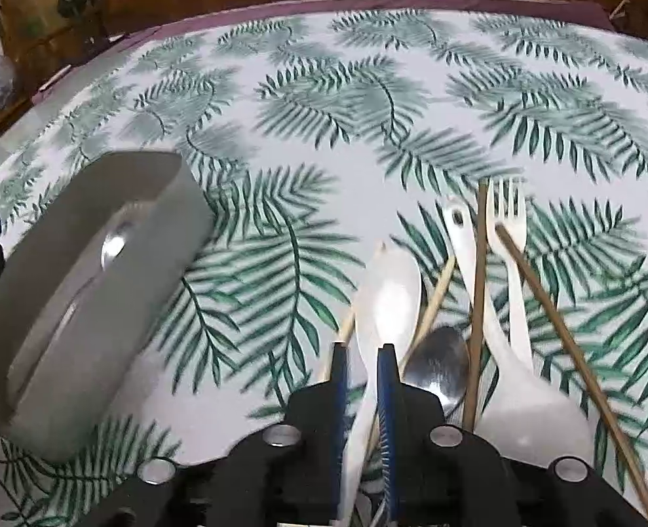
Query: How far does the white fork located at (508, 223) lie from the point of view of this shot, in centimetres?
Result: 21.6
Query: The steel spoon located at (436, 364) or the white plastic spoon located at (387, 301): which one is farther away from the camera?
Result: white plastic spoon
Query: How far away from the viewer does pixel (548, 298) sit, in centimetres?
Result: 18.0
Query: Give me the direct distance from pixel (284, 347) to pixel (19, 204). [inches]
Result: 17.1
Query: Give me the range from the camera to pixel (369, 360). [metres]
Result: 0.176
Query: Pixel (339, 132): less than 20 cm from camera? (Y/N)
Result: N
